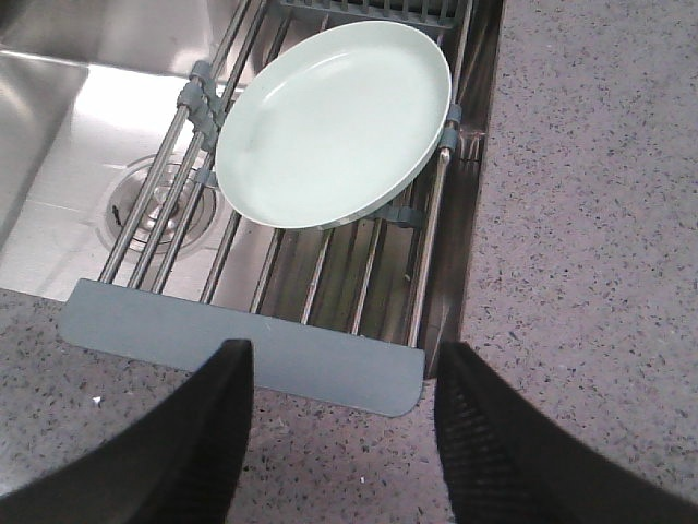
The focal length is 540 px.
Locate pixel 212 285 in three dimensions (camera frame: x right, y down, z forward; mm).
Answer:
(-97, 28, 371)

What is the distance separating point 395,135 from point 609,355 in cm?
20.8

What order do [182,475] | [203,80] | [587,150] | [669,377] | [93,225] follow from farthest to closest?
[93,225], [203,80], [587,150], [669,377], [182,475]

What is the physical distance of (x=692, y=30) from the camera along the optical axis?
1.237 ft

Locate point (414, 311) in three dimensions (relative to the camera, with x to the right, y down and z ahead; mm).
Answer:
(37, 39, 310)

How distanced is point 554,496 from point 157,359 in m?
0.250

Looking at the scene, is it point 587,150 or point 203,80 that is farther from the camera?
point 203,80

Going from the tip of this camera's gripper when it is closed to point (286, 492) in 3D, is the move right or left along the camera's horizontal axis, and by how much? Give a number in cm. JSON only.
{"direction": "left", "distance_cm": 3.1}

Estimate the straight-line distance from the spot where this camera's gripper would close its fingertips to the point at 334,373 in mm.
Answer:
153

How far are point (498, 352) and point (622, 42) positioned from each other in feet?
0.807

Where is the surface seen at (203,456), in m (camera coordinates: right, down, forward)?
(-0.022, 0.032, 0.081)

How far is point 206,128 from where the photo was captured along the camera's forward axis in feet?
1.414

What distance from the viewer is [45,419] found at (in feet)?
0.877

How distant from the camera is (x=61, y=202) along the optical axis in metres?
0.539

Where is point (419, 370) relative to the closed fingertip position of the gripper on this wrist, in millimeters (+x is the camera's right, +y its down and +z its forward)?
(34, 33, 147)

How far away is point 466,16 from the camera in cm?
42.5

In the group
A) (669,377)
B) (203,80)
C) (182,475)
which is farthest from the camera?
(203,80)

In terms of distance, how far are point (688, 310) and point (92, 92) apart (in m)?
0.605

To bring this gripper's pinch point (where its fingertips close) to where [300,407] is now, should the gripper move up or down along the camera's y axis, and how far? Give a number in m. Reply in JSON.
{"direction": "down", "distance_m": 0.051}

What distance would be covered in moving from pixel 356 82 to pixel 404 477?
0.299 m

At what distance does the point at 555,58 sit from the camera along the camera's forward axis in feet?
1.204

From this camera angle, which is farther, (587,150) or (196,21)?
(196,21)

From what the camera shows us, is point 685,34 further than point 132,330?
Yes

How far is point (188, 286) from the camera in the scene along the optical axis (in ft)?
1.288

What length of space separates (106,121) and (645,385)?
1.841 ft

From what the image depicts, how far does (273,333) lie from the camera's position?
28.1 centimetres

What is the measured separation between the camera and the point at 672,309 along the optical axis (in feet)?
0.923
